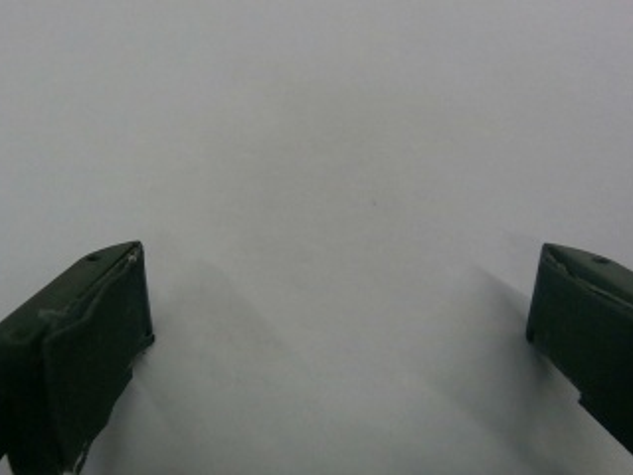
the tabletop seen at 297,119 range from camera:
0.129 metres
nearest pick (the surface at 489,97, the surface at 620,305):
the surface at 620,305
the surface at 226,115 z distance from camera:
0.129 metres
measured depth of the surface at 396,216:
0.115 metres
camera-to-surface at 596,390 distance:
0.071 metres
distance from camera to the surface at 147,40:
0.143 metres
